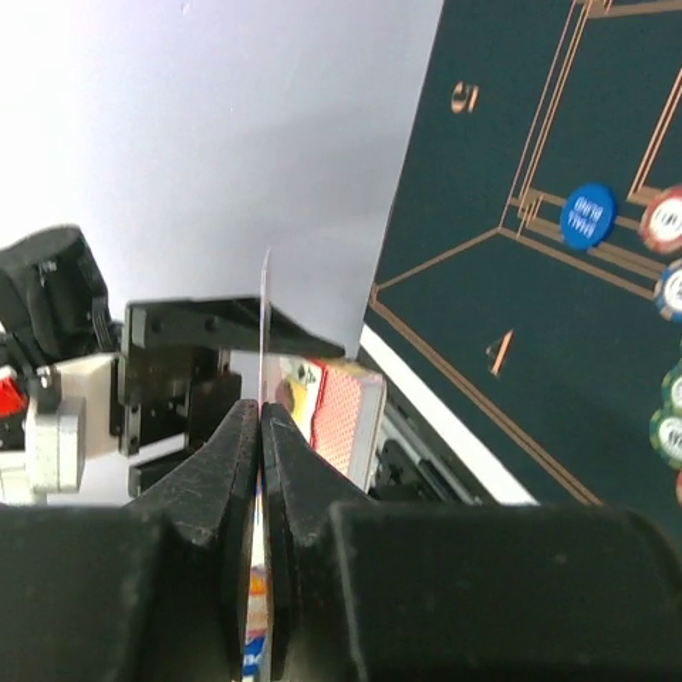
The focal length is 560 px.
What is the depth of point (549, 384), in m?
0.457
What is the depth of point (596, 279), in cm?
41.8
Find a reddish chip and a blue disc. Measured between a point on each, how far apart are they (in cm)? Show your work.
Reddish chip: pixel (674, 216), depth ≈ 35.6 cm
Blue disc: pixel (588, 213), depth ≈ 42.1 cm
Offset in the image plane ≈ 2.4 cm
Depth offset = 42.1 - 35.6 = 6.5 cm
Straight-line distance = √(offset in the image plane² + depth offset²) = √(2.4² + 6.5²) = 6.9 cm
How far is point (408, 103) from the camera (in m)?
0.703
